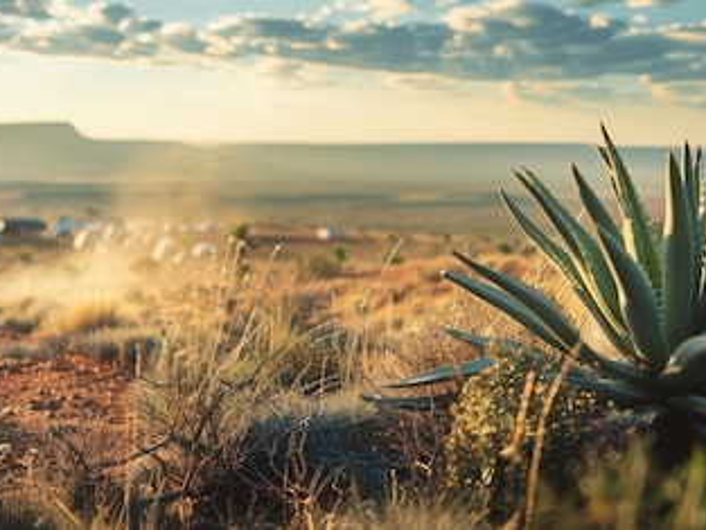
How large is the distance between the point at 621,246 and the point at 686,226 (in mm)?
375

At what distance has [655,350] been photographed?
378 cm

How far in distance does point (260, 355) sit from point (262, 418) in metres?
2.05

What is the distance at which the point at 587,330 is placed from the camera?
18.5 feet

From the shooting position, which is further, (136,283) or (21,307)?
(136,283)

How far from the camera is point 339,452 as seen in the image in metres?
4.50

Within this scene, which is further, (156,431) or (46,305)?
(46,305)

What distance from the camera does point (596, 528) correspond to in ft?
9.60

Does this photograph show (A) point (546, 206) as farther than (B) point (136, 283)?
No

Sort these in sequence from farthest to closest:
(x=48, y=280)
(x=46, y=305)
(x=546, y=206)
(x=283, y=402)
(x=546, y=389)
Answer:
1. (x=48, y=280)
2. (x=46, y=305)
3. (x=283, y=402)
4. (x=546, y=206)
5. (x=546, y=389)

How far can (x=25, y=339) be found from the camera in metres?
13.5

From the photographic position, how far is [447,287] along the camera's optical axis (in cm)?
2353

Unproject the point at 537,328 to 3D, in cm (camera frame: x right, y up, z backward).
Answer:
(86, -29, -411)

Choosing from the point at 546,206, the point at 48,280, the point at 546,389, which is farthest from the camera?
the point at 48,280

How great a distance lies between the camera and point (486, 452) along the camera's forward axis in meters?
3.43

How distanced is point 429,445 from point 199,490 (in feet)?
3.64

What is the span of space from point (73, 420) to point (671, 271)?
4.23m

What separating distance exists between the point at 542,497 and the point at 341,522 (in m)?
0.77

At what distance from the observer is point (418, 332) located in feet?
18.9

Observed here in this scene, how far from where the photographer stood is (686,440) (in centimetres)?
362

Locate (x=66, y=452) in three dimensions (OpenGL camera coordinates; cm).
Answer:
(-142, -93, -437)

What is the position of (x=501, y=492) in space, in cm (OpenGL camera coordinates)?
(58, -89, -346)

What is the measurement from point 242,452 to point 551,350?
65.3 inches
